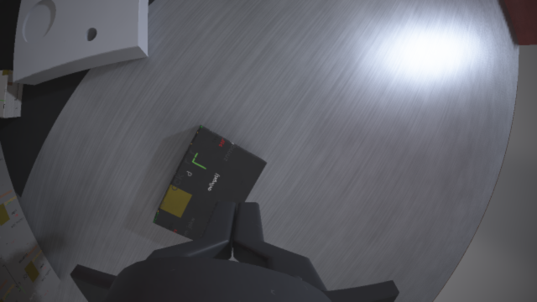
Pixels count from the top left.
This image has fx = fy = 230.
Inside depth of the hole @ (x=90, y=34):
0.011m
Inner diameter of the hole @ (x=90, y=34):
0.009m
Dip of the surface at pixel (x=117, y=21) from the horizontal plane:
0 deg
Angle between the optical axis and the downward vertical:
21 deg
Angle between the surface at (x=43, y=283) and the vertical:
0 deg
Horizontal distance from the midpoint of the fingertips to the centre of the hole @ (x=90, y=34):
0.132m
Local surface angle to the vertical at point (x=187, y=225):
90 deg
